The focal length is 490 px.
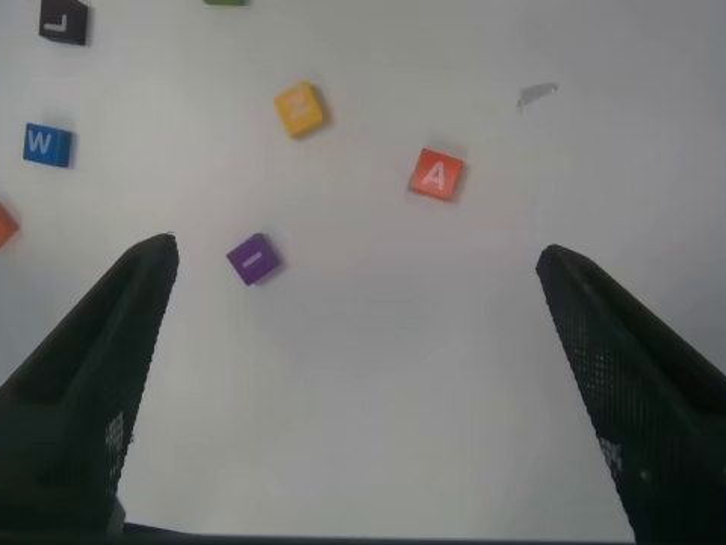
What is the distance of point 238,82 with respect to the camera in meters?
0.36

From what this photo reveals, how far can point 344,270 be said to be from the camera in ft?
1.25

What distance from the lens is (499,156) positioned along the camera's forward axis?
0.36 m

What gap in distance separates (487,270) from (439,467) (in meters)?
0.16

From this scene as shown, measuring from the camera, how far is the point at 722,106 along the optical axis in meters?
0.35

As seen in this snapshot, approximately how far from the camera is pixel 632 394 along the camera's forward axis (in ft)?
0.30

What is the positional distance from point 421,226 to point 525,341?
0.12 m

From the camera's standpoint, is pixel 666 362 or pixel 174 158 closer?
pixel 666 362

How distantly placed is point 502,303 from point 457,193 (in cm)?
8.9

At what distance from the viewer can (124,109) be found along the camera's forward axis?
372 millimetres

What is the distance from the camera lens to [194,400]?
40.2cm

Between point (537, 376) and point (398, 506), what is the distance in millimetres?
155

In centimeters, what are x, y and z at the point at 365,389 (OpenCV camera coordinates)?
(0.1, 9.4, 39.3)

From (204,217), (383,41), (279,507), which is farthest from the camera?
(279,507)

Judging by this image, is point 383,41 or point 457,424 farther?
point 457,424

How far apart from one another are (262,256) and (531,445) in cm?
25.5

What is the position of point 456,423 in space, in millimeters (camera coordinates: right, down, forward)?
(72, 119, 393)

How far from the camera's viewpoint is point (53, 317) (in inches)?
15.70

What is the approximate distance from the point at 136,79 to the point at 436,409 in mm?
349

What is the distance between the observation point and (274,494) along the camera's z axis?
409 mm

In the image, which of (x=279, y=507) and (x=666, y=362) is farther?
(x=279, y=507)

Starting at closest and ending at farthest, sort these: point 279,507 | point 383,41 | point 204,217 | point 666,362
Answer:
point 666,362 → point 383,41 → point 204,217 → point 279,507

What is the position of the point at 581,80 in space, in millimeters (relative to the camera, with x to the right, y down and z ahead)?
(150, -132, 354)
